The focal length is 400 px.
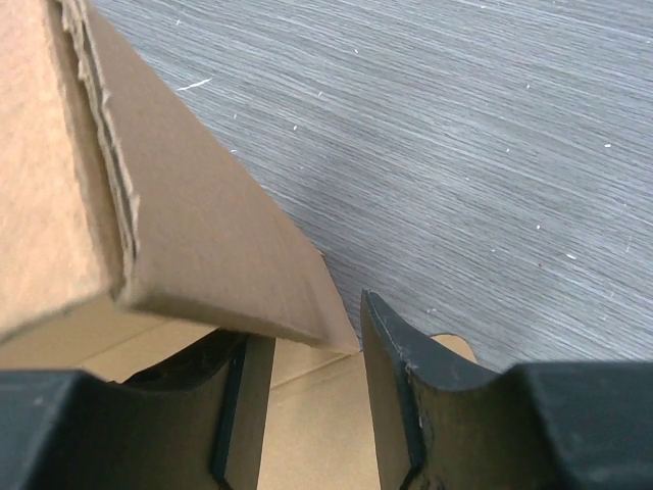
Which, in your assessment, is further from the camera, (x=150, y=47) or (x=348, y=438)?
(x=150, y=47)

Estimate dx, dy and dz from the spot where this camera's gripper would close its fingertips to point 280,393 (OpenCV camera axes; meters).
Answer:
(-0.020, 0.061, 0.069)

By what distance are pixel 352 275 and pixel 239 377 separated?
0.473 feet

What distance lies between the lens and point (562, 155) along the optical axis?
215 millimetres

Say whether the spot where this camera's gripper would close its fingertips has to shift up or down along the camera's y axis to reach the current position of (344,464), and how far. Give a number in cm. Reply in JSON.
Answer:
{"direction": "down", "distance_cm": 9.4}

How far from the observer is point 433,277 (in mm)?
217

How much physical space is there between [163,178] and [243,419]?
0.181 feet

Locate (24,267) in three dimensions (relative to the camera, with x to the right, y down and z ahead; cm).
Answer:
(-4.1, 0.3, 5.4)

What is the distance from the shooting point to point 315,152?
9.66 inches

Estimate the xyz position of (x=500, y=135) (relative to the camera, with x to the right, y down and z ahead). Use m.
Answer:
(0.101, -0.064, 0.224)

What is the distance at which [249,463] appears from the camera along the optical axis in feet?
0.318

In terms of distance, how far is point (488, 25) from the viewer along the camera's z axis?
23.9 cm

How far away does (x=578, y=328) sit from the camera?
197 millimetres

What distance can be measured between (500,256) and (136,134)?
0.195 metres

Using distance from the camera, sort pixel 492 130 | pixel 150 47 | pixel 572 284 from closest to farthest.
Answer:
pixel 572 284 < pixel 492 130 < pixel 150 47

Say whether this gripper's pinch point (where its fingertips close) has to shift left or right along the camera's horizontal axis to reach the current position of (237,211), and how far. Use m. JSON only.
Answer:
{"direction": "left", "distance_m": 0.019}

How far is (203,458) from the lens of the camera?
0.067 m

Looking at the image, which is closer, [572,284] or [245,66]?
[572,284]

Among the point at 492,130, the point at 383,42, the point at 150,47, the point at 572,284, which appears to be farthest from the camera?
the point at 150,47

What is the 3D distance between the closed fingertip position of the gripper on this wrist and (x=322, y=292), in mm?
24

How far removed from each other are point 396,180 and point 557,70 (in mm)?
110

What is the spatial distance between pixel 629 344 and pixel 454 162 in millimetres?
125

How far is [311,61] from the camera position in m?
0.259

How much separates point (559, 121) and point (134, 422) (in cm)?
24.8

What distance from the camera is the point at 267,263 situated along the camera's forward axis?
10.6cm

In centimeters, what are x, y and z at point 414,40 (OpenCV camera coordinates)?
(5.8, -13.0, 24.7)

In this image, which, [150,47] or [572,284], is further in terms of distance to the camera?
[150,47]
